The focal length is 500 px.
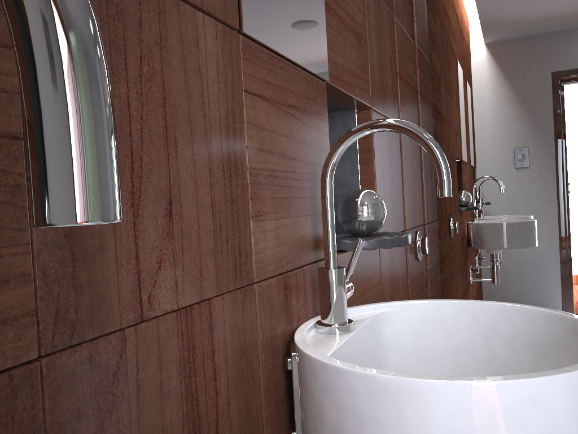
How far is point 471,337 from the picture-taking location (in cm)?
86

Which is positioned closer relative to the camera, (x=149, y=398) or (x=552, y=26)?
(x=149, y=398)

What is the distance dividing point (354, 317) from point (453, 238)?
1.32 m

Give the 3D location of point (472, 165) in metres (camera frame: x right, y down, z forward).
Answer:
(0.73, -0.20, 1.99)

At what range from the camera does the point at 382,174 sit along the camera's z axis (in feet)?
4.18

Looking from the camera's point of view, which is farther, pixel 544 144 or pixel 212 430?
pixel 544 144

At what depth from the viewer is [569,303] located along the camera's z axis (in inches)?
73.7

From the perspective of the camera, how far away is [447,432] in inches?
19.6

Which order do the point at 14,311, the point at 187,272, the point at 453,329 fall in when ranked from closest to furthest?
the point at 14,311
the point at 187,272
the point at 453,329

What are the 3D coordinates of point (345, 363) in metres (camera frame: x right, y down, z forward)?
(0.06, 0.17, 0.57)

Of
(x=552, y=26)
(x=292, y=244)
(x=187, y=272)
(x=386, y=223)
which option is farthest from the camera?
(x=552, y=26)

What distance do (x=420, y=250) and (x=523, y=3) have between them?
3.46ft

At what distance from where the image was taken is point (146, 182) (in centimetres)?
46

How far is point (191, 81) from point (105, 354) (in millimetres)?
287

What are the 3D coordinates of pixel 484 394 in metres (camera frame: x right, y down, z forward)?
(0.19, 0.17, 0.49)

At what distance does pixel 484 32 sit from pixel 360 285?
1381 mm

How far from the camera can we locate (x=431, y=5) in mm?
2025

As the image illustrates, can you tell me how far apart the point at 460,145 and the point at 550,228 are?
18.0 inches

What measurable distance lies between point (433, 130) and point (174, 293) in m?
1.76

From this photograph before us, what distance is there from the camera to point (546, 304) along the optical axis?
6.24 ft

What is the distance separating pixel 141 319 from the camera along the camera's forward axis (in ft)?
1.46

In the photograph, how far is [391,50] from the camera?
143 centimetres

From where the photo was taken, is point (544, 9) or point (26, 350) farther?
point (544, 9)
